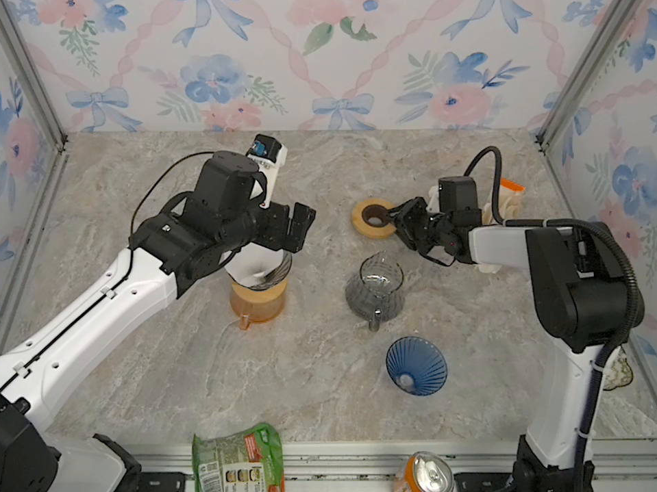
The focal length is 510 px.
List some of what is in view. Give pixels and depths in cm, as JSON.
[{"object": "blue glass dripper cone", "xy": [416, 367], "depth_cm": 84.7}, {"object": "grey glass carafe", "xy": [376, 295], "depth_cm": 88.1}, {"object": "green snack bag", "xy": [242, 469], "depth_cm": 75.1}, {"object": "orange soda can", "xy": [424, 471], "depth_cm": 68.4}, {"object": "orange glass carafe", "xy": [249, 306], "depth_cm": 87.9}]
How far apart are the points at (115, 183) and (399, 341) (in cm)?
68.5
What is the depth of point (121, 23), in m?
1.04
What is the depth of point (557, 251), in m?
0.59
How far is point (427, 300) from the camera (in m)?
0.96
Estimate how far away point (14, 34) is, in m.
1.02
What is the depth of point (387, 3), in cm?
101.0
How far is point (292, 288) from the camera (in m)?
0.98
